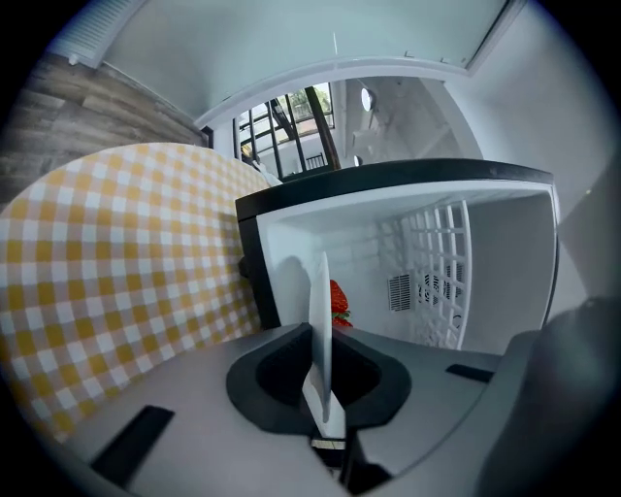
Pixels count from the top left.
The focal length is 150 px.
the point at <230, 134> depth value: 42.4 inches.
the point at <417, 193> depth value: 3.7 inches.
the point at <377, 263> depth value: 11.9 inches.
